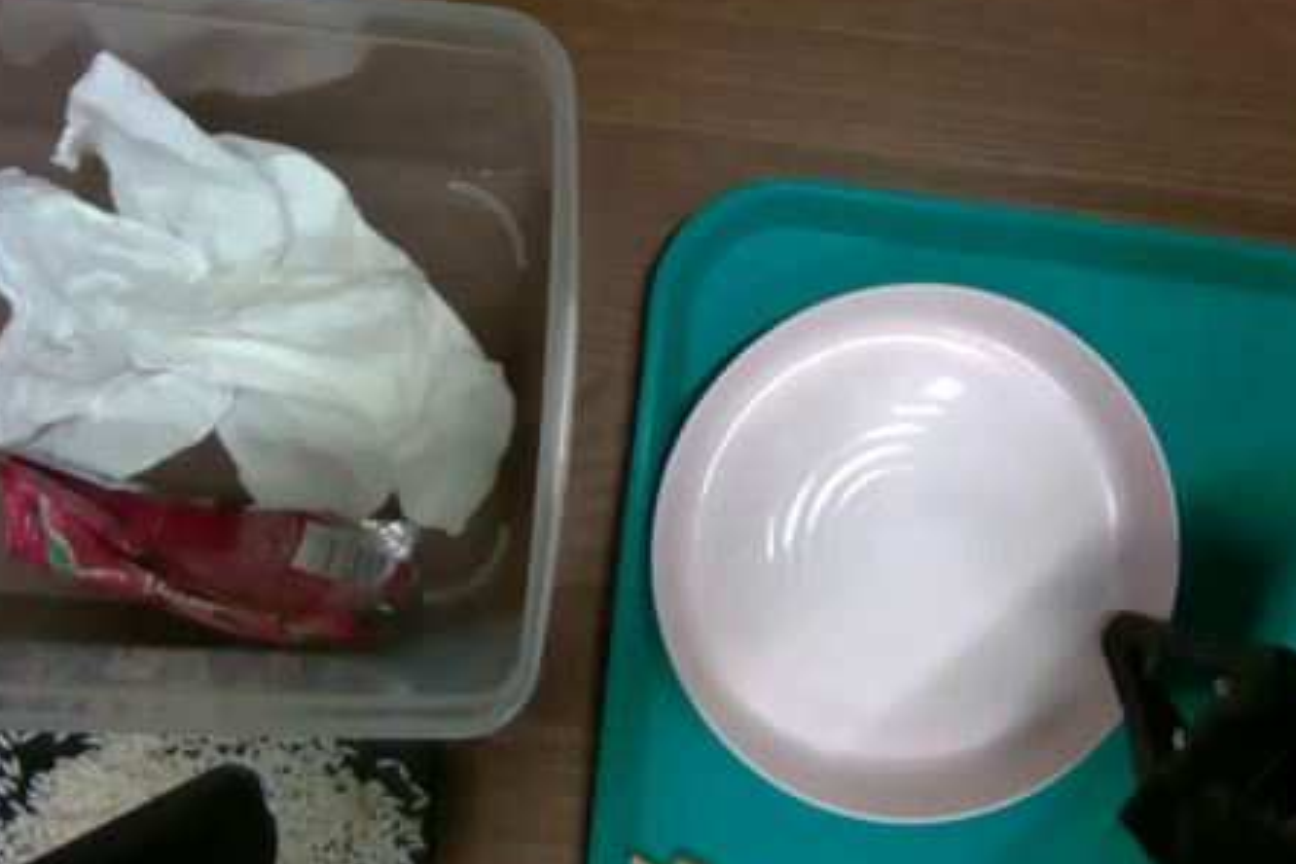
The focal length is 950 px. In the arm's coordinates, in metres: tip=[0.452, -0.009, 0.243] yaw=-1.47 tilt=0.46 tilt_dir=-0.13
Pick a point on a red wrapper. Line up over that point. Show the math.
Red wrapper: pixel (188, 553)
Where the gripper would land: (648, 575)
Gap right in the image ≈ -0.149 m
Gap up in the image ≈ 0.007 m
Image right, in the arm's axes = (cos(yaw), sin(yaw)) = (cos(-1.47), sin(-1.47)) = (0.101, -0.995)
Image up, in the arm's axes = (-sin(yaw), cos(yaw)) = (0.995, 0.101)
Move = gap right × image right + gap up × image up = -0.149 × (0.101, -0.995) + 0.007 × (0.995, 0.101) = (-0.008, 0.149) m
New position = tip + move = (0.452, -0.009) + (-0.008, 0.149) = (0.444, 0.140) m
Length of the move = √((-0.008)² + 0.149²) = 0.149 m
Lined up before moving (within 0.02 m)? 0.149 ≥ 0.02, so no
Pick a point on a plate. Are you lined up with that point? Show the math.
Plate: pixel (903, 544)
Where the gripper would land: (648, 575)
Gap right in the image ≈ 0.092 m
Gap up in the image ≈ 0.012 m
Image right, in the arm's axes = (cos(yaw), sin(yaw)) = (cos(-1.47), sin(-1.47)) = (0.101, -0.995)
Image up, in the arm's axes = (-sin(yaw), cos(yaw)) = (0.995, 0.101)
Move = gap right × image right + gap up × image up = 0.092 × (0.101, -0.995) + 0.012 × (0.995, 0.101) = (0.021, -0.090) m
New position = tip + move = (0.452, -0.009) + (0.021, -0.090) = (0.473, -0.099) m
Length of the move = √(0.021² + (-0.090)²) = 0.092 m
Lined up (within 0.02 m)? 0.092 ≥ 0.02, so no
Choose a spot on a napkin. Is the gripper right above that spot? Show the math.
Napkin: pixel (234, 307)
Where the gripper would land: (648, 575)
Gap right in the image ≈ -0.129 m
Gap up in the image ≈ 0.084 m
Image right, in the arm's axes = (cos(yaw), sin(yaw)) = (cos(-1.47), sin(-1.47)) = (0.101, -0.995)
Image up, in the arm's axes = (-sin(yaw), cos(yaw)) = (0.995, 0.101)
Move = gap right × image right + gap up × image up = -0.129 × (0.101, -0.995) + 0.084 × (0.995, 0.101) = (0.071, 0.137) m
New position = tip + move = (0.452, -0.009) + (0.071, 0.137) = (0.523, 0.128) m
Length of the move = √(0.071² + 0.137²) = 0.154 m
Lined up (within 0.02 m)? 0.154 ≥ 0.02, so no
